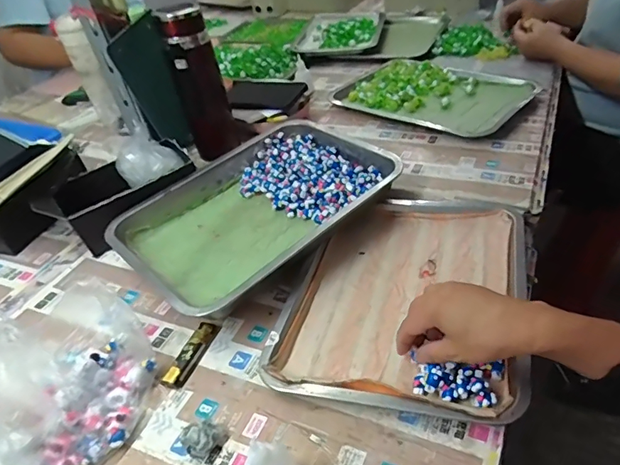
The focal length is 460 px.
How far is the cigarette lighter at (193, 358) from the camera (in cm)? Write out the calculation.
Endpoints: (212, 323), (168, 387)
True size ~ 8.5 cm
Apparent size = sqrt((212 - 168)**2 + (387 - 323)**2) = 78 px
Distance from the camera = focal length * true size / apparent size = 460 * 8.5 / 78 = 50.1 cm
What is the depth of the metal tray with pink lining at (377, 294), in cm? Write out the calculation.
Endpoints: (259, 360), (530, 360)
True size ~ 31.2 cm
Apparent size = 530 - 259 = 271 px
Distance from the camera = focal length * true size / apparent size = 460 * 31.2 / 271 = 53.0 cm
